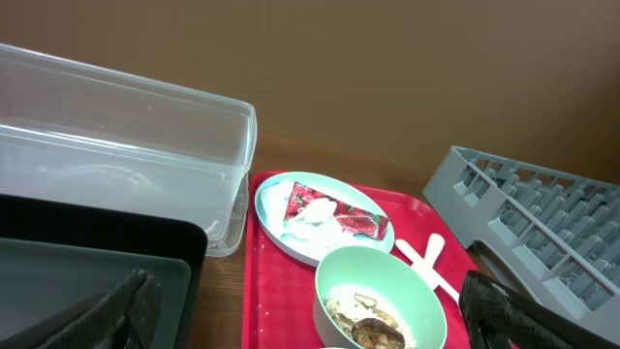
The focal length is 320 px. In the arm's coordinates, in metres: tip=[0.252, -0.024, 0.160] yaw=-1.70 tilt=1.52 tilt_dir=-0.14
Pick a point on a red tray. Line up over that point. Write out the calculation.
Red tray: pixel (278, 324)
Going straight down, the gripper lands: below the picture
Error right in the picture: about 0.023 m
Error up in the picture: about 0.109 m
Picture right, in the arm's axes = (cos(yaw), sin(yaw)) = (cos(-1.70), sin(-1.70)) = (-0.129, -0.992)
Picture up, in the arm's axes = (-sin(yaw), cos(yaw)) = (0.992, -0.129)
Move = error right * picture right + error up * picture up = 0.023 * (-0.129, -0.992) + 0.109 * (0.992, -0.129) = (0.105, -0.037) m
New position = tip + move = (0.252, -0.024) + (0.105, -0.037) = (0.357, -0.061) m
Distance to move = sqrt(0.105^2 + (-0.037)^2) = 0.111 m
Lined up before moving (within 0.02 m)? 0.111 >= 0.02, so no
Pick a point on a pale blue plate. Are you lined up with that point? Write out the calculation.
Pale blue plate: pixel (297, 248)
Going straight down, the gripper lands: below the picture
Error right in the picture: about 0.034 m
Error up in the picture: about 0.201 m
Picture right, in the arm's axes = (cos(yaw), sin(yaw)) = (cos(-1.70), sin(-1.70)) = (-0.129, -0.992)
Picture up, in the arm's axes = (-sin(yaw), cos(yaw)) = (0.992, -0.129)
Move = error right * picture right + error up * picture up = 0.034 * (-0.129, -0.992) + 0.201 * (0.992, -0.129) = (0.195, -0.060) m
New position = tip + move = (0.252, -0.024) + (0.195, -0.060) = (0.447, -0.084) m
Distance to move = sqrt(0.195^2 + (-0.060)^2) = 0.204 m
Lined up (within 0.02 m)? 0.204 >= 0.02, so no
